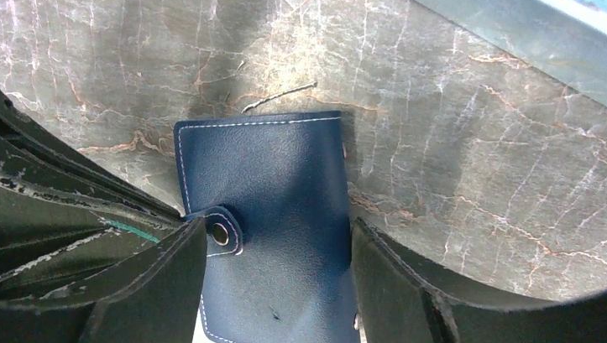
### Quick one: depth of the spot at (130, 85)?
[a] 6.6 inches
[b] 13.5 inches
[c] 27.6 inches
[a]

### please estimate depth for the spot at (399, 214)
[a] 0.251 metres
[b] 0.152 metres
[b]

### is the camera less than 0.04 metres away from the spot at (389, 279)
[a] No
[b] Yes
[a]

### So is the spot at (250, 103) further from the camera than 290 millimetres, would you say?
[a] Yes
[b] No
[b]

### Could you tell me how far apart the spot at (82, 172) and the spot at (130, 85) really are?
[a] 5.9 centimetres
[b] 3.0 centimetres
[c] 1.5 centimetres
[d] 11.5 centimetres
[a]

